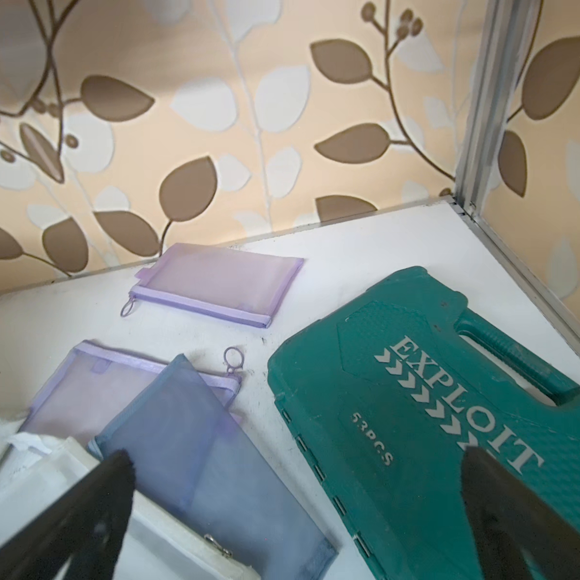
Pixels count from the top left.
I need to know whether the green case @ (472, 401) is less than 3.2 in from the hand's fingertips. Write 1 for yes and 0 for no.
0
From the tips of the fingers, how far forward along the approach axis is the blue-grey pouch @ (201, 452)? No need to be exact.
13 cm
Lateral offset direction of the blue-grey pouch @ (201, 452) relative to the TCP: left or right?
Left
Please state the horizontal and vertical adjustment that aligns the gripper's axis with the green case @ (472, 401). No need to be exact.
13 cm to the right, 9 cm down
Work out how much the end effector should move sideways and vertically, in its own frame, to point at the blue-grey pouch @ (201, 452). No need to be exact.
8 cm to the left, 16 cm down
